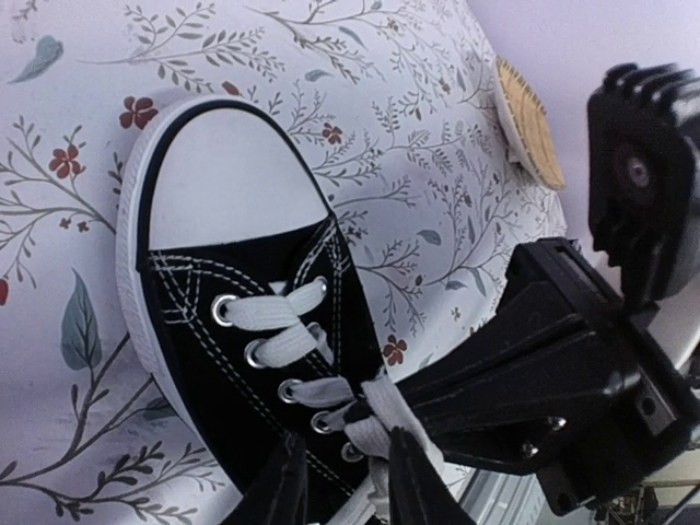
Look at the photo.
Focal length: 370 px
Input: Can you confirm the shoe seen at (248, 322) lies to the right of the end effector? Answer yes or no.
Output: no
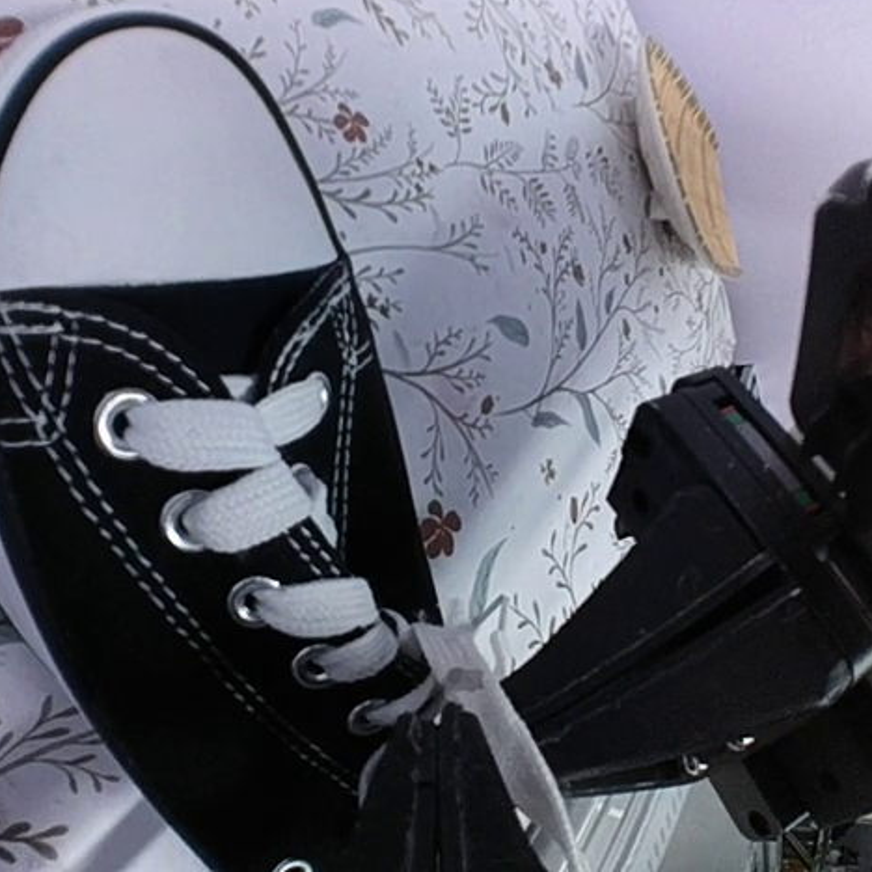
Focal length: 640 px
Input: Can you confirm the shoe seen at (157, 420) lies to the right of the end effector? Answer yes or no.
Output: no
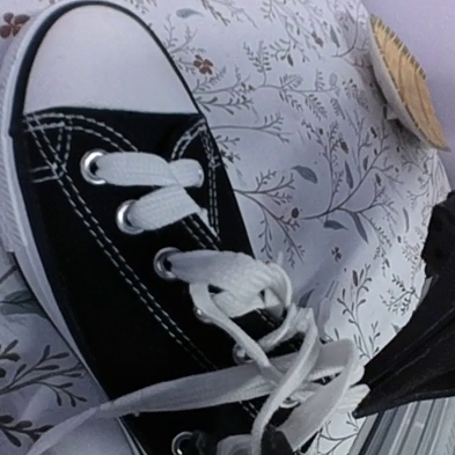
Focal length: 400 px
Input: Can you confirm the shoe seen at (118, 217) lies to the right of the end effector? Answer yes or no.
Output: no
